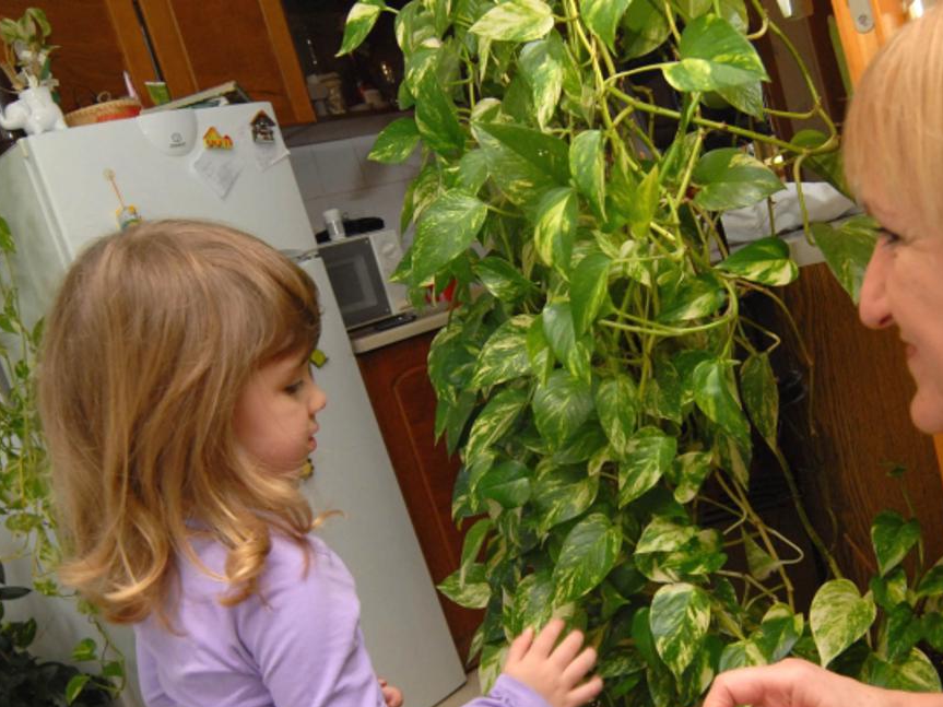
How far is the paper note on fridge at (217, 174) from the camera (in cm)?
259.4
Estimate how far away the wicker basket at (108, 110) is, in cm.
249.8
